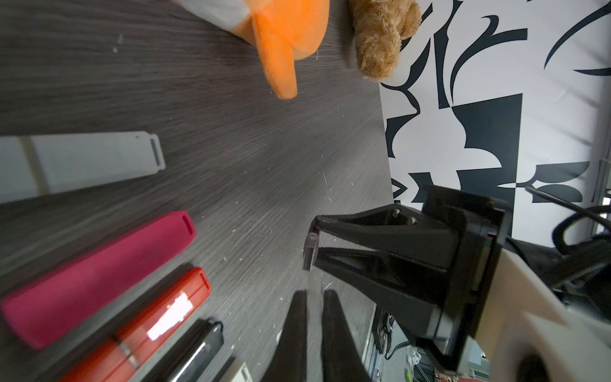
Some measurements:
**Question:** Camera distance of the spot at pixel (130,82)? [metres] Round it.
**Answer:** 0.10

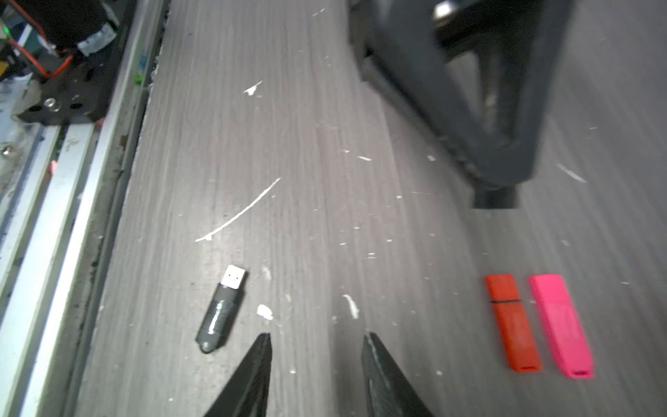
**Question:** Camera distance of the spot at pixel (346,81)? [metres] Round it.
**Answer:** 0.23

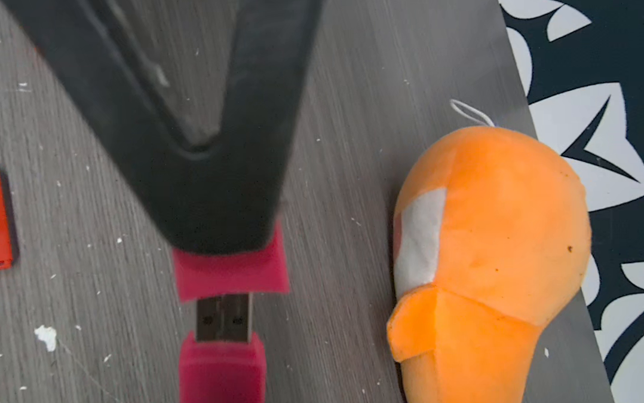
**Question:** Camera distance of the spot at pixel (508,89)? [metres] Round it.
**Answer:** 0.50

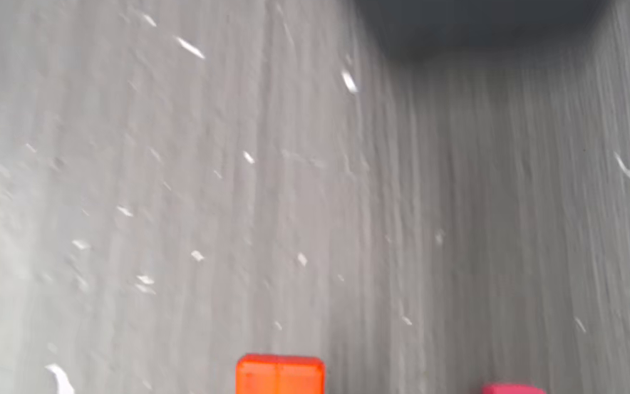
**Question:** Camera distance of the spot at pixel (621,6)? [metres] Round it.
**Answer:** 0.22

